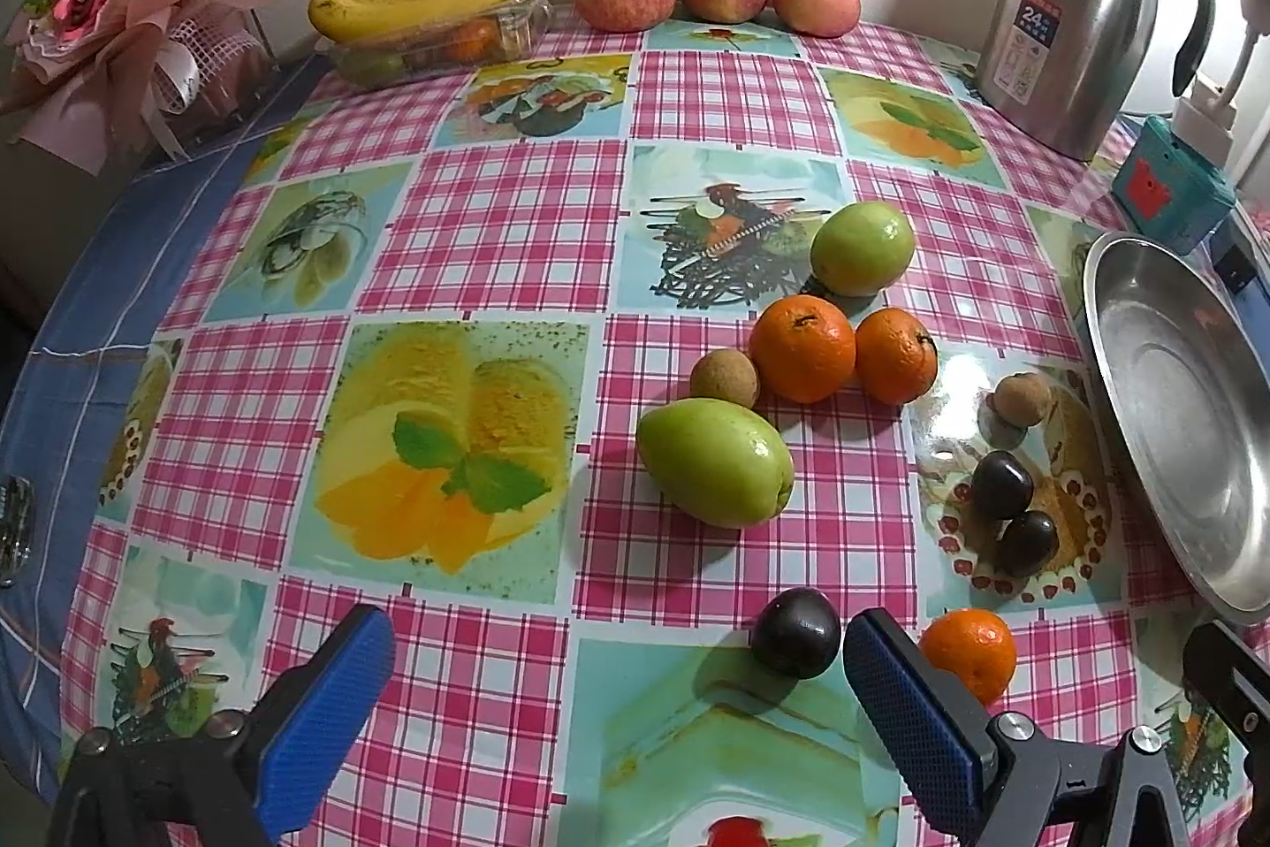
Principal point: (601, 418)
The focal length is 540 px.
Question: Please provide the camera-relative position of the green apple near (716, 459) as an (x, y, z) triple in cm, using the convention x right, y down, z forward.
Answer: [3.0, 0.3, 16.0]

